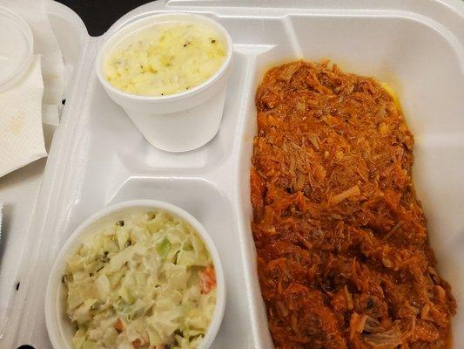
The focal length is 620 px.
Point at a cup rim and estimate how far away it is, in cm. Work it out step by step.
Position in the image: (173, 95)
Endpoints: (95, 67), (232, 46)
Apparent size = √((232 − 95)² + (67 − 46)²) = 139 px
Physical size ≈ 7.4 cm
Distance = focal length × physical size ÷ apparent size = 620 × 7.4 ÷ 139 = 33.0 cm
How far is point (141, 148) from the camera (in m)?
0.376
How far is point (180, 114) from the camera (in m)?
0.334
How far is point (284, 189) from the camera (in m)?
0.355
